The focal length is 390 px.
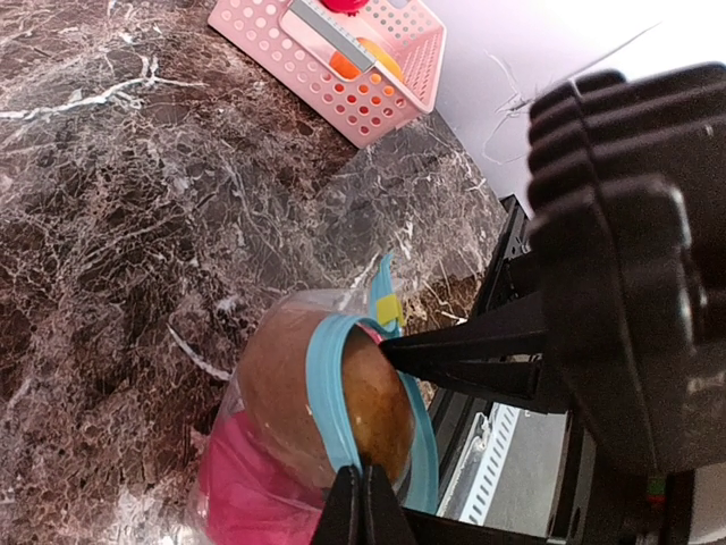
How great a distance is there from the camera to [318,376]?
0.103m

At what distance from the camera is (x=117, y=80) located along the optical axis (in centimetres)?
20.8

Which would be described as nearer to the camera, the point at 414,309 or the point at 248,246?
the point at 248,246

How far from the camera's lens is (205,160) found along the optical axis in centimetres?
23.9

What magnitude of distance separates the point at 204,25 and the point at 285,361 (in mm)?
315

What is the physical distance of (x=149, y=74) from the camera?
226 millimetres

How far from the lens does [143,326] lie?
18.0cm

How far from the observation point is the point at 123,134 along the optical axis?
0.663ft

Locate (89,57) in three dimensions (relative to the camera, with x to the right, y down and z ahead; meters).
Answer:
(-0.182, -0.149, 0.196)

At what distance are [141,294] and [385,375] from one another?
0.139 meters

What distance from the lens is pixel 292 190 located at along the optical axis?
283 mm

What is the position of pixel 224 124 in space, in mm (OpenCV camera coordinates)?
(-94, -109, 259)

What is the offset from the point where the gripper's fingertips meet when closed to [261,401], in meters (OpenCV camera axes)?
(-0.031, -0.014, 0.023)

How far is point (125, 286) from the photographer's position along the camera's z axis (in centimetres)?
18.0

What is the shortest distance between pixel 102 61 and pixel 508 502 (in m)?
0.519

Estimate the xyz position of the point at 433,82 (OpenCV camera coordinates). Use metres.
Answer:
(0.076, -0.181, 0.332)

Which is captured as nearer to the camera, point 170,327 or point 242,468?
point 242,468

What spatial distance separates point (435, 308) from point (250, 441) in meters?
0.253

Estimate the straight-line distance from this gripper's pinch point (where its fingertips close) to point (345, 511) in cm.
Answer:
2.4

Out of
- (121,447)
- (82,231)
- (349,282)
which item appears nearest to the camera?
(121,447)

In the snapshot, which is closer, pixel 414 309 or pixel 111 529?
pixel 111 529

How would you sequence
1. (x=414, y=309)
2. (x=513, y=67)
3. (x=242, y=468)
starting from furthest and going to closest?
1. (x=513, y=67)
2. (x=414, y=309)
3. (x=242, y=468)

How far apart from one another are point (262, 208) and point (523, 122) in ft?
1.583

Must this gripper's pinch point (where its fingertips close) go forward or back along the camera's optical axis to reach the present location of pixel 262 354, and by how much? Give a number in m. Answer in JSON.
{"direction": "forward", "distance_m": 0.027}

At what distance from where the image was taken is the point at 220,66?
0.275 m

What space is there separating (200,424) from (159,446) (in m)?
0.026

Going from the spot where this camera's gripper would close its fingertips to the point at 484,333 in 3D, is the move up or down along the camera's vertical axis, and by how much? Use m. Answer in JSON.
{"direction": "up", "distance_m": 0.036}
